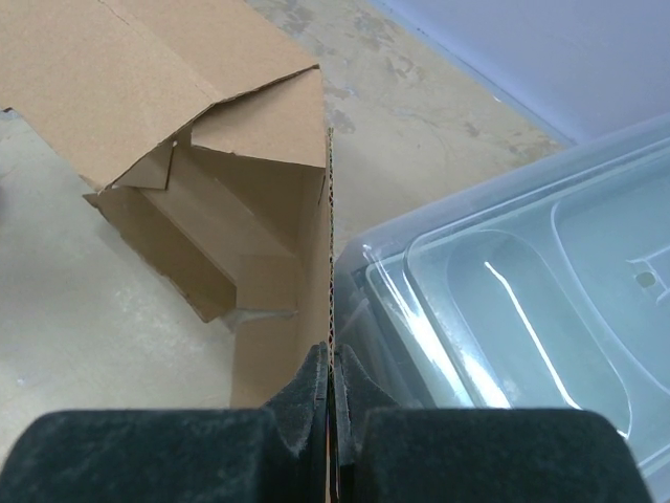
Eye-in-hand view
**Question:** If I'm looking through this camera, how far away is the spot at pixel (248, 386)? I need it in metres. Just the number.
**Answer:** 0.410

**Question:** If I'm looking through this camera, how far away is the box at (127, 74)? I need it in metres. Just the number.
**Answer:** 0.182

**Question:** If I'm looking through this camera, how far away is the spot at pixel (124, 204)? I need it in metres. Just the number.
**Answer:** 0.463

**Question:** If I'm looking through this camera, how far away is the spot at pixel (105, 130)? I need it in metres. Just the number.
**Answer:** 0.171

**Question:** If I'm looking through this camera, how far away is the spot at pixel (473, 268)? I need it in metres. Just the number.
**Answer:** 0.248

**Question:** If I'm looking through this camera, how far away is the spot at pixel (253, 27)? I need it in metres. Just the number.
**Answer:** 0.218

